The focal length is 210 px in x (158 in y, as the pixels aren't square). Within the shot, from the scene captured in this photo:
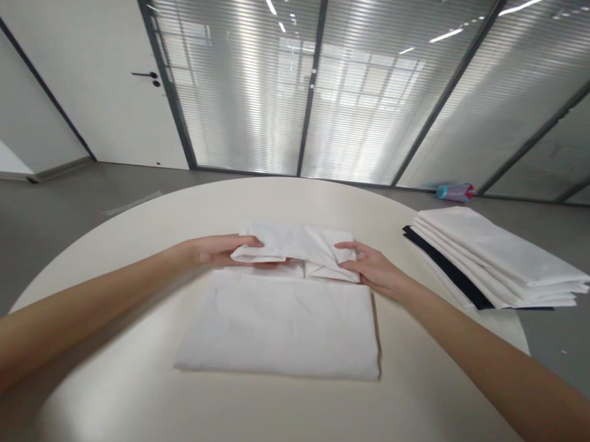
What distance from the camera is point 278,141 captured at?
4512mm

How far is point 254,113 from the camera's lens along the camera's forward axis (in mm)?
3641

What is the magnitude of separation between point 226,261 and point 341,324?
0.221 m

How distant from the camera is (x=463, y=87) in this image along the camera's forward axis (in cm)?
263.9

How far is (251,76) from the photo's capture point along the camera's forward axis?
2.989 meters

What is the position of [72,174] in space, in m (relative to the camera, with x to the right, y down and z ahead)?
(-1.893, -0.530, 1.942)

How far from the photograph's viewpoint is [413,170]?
228.1cm

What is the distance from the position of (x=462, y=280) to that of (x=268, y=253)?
33.7 cm

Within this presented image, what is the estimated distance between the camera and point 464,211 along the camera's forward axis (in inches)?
16.33

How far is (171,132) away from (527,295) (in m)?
2.491

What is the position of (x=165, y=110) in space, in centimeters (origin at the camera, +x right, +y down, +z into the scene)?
(-105.6, -120.3, 177.4)

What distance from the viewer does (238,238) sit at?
346 millimetres

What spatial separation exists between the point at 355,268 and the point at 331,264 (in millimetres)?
42

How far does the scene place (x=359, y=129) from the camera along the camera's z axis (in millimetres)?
6180

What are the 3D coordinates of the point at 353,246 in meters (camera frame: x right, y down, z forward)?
(0.110, 0.063, 0.384)

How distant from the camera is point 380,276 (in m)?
0.313
